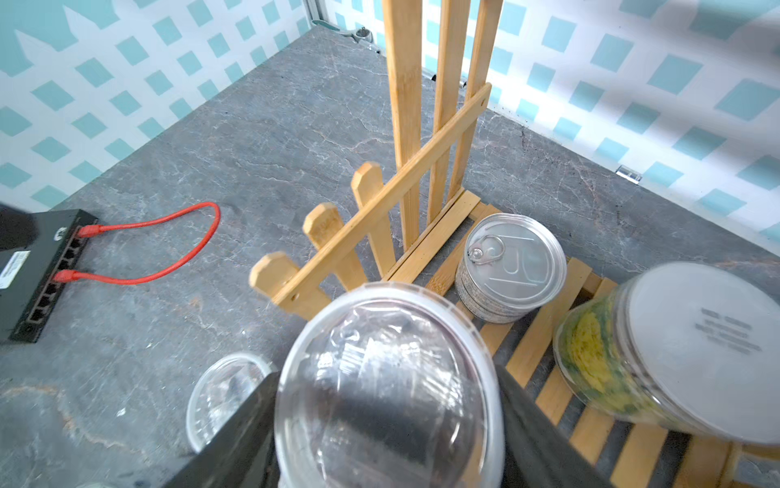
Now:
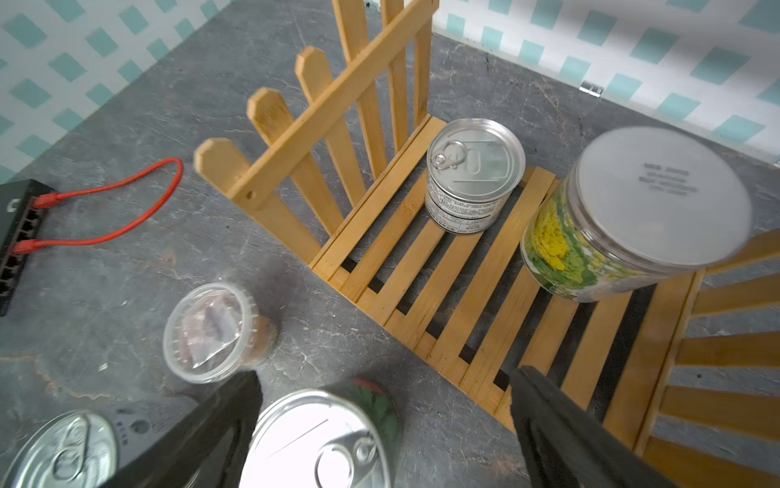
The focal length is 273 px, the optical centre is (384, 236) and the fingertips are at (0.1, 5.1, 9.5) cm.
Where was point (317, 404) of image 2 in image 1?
out of view
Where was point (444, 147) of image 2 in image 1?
[482, 240]
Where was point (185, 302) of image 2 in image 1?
[213, 369]
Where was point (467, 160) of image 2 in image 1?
[505, 258]
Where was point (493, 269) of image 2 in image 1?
[525, 363]
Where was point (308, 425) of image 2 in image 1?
out of view
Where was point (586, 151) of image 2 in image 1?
[637, 283]
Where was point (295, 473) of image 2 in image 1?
out of view
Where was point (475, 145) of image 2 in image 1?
[514, 242]
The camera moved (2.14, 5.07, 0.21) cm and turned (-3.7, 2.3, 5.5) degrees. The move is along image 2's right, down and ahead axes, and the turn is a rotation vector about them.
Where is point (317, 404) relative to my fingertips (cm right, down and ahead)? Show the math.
Same point in image 1: out of view, so can't triangulate
Depth by eye ~ 13.5 cm
Right of the camera ~ -3.3 cm
Down from the camera ~ 7.7 cm
From the fingertips = (right, down, depth) - fingertips = (-3.3, 7.7, 13.5) - (0.1, 5.1, 9.5) = (-3.4, 2.6, 4.0) cm
Between the fingers? no
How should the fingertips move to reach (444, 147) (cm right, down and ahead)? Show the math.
Same point in image 1: (482, 240)
Lens distortion: small, but non-square pixels can throw off triangulation
Depth by eye ~ 22.7 cm
Right of the camera ~ 5.0 cm
Down from the camera ~ -6.9 cm
From the fingertips = (right, down, depth) - fingertips = (5.0, -6.9, 22.7) - (0.1, 5.1, 9.5) = (4.9, -12.0, 13.2) cm
Between the fingers? no
